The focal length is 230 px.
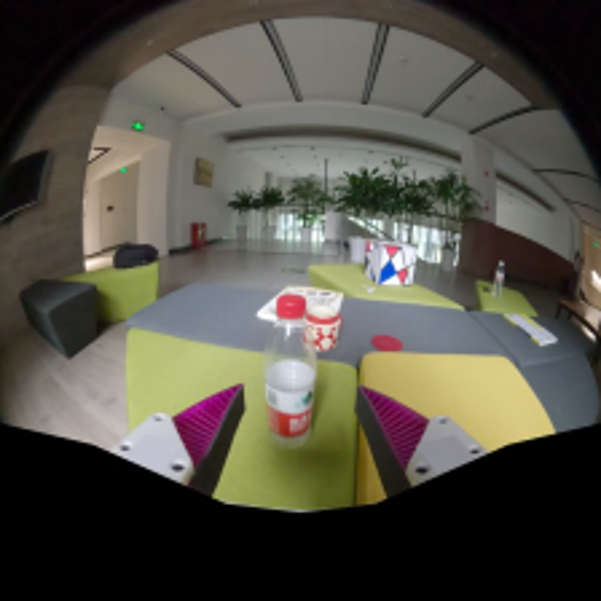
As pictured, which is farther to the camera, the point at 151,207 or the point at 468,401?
the point at 151,207

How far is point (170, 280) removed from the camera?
2589mm

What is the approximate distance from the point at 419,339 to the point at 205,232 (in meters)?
5.566

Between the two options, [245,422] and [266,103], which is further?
[266,103]

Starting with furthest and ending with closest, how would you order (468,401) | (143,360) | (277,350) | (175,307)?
(175,307) > (143,360) > (468,401) > (277,350)

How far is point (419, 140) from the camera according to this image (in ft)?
14.015

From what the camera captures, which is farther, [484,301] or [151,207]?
[151,207]

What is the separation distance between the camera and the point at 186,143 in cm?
377.4

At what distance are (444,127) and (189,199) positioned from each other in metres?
5.734

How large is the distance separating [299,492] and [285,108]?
516.0 cm

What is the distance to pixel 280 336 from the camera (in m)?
0.251

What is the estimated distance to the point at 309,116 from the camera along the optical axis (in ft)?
12.457

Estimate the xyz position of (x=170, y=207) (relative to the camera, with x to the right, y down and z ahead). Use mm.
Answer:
(-2703, -1901, 4044)

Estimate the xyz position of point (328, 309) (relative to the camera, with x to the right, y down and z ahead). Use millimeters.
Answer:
(71, 26, 599)

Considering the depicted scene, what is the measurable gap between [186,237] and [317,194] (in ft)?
11.673

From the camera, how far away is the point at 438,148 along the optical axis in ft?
14.268

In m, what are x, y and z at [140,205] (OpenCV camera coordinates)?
(-3.452, -2.038, 3.861)

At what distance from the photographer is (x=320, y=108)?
341.0 centimetres

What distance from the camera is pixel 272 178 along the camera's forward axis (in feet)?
27.414

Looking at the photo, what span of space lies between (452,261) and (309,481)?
4.698 meters

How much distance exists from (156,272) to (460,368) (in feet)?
5.816

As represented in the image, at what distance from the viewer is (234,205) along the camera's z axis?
6013mm

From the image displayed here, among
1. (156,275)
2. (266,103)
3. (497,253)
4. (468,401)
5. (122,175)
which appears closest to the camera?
(468,401)
